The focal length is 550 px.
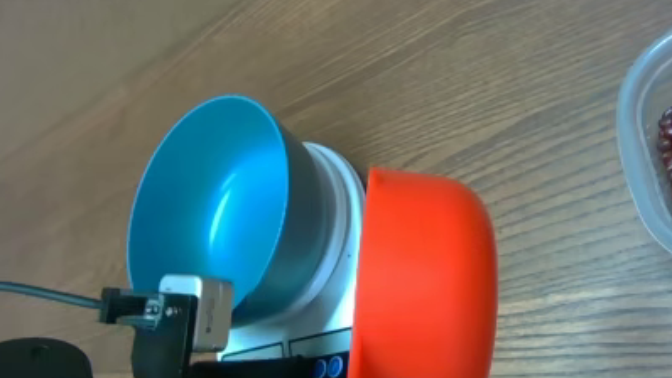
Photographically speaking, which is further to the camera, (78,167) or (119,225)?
(78,167)

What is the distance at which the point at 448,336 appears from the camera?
0.105 meters

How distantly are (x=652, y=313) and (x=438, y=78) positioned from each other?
0.219 m

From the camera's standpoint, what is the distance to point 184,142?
0.425m

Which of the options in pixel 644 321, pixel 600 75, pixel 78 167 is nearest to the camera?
pixel 644 321

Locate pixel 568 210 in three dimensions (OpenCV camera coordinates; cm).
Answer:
(13.9, 1.3, 32.2)

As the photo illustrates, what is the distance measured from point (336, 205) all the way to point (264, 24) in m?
0.265

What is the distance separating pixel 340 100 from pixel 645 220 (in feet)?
0.927

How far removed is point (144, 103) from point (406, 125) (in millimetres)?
383

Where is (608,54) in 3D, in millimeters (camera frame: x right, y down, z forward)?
(167, -82, 335)

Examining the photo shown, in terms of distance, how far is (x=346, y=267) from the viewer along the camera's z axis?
38.0 cm

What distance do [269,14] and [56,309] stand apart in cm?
43.3

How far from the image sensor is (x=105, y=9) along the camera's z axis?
2.006 feet

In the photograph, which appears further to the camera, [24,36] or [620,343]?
[24,36]

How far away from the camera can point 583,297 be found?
0.301 m

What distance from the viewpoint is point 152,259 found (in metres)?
0.420

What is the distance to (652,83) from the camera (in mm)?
251

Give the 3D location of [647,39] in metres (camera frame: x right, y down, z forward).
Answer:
(0.185, -0.088, 0.323)

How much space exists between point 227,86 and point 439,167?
0.279 metres

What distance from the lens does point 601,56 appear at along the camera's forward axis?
1.109ft

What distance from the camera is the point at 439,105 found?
40.3cm

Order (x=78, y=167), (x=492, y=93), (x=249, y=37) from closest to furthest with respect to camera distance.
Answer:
(x=492, y=93), (x=249, y=37), (x=78, y=167)

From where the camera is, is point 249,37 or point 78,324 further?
point 78,324
